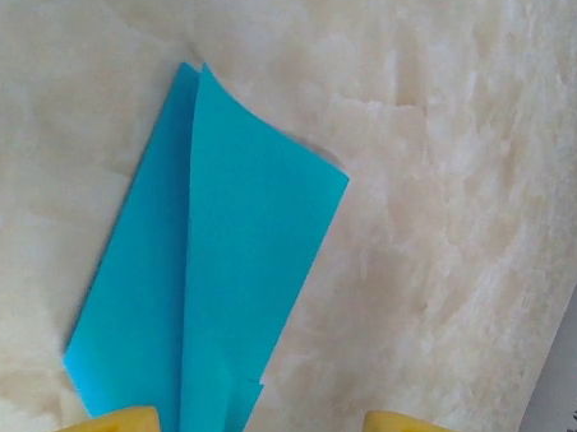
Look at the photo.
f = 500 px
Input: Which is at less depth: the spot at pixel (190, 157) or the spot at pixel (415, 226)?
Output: the spot at pixel (190, 157)
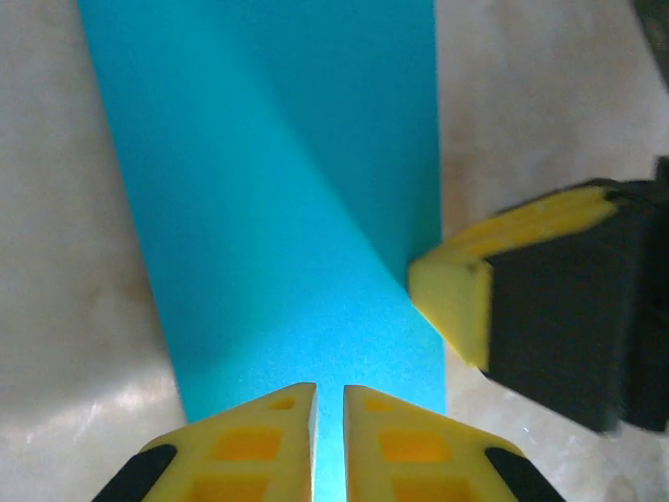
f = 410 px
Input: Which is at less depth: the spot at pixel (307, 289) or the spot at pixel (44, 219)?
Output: the spot at pixel (44, 219)
